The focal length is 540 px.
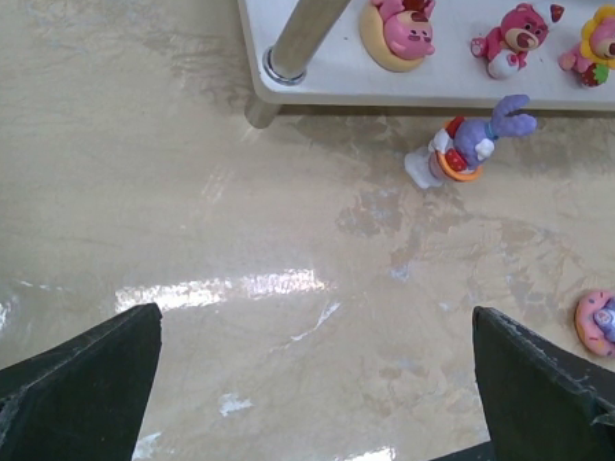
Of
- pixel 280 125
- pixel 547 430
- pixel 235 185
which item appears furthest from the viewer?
pixel 280 125

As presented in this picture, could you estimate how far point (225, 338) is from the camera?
1.177 ft

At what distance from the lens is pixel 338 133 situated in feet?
1.436

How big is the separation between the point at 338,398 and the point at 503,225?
0.222m

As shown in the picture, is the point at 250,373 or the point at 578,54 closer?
the point at 250,373

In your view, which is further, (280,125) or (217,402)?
(280,125)

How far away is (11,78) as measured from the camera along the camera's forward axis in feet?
1.175

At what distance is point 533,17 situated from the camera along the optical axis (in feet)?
1.271

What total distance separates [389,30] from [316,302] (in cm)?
19.9

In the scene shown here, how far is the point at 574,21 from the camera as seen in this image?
19.47 inches

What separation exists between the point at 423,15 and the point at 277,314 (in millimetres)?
231

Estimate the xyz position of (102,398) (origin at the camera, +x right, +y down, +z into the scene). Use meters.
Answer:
(-0.043, 0.035, 0.114)

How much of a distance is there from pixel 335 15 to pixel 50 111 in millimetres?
199

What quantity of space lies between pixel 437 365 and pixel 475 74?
23.4 cm

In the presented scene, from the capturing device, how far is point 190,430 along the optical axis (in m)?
0.335

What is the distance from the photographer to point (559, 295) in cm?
47.5

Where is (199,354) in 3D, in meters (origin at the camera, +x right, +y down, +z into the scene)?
(-0.069, 0.080, 0.350)

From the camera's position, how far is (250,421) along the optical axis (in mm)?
349

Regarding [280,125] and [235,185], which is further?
[280,125]

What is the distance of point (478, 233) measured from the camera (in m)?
0.462

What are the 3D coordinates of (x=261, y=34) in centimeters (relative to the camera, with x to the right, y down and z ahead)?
(-3.0, -13.0, 35.8)

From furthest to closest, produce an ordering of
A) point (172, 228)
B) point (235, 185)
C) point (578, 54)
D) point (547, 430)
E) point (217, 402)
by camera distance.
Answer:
point (578, 54) → point (235, 185) → point (172, 228) → point (217, 402) → point (547, 430)

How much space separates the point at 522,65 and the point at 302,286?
24.8 centimetres
